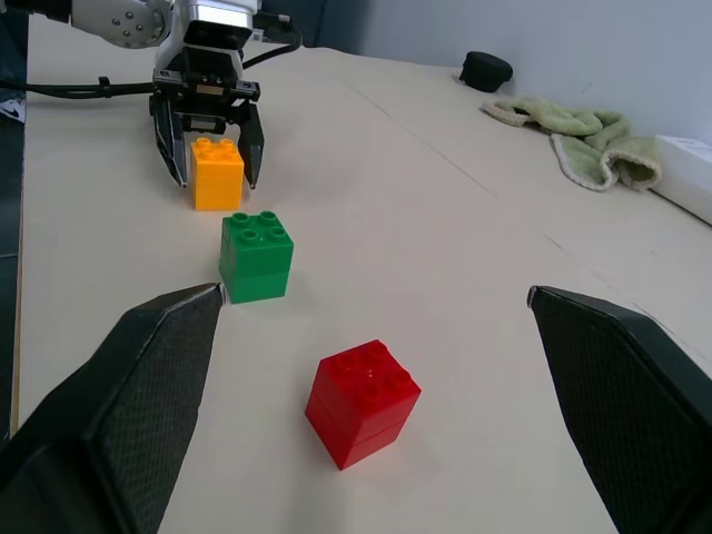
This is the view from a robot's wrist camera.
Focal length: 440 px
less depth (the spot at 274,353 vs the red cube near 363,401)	The red cube near 363,401
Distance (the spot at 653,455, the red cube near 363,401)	0.11 metres
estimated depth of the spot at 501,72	0.81 metres
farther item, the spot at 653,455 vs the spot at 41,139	The spot at 41,139
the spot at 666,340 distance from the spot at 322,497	0.14 metres
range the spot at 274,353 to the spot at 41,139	0.26 metres
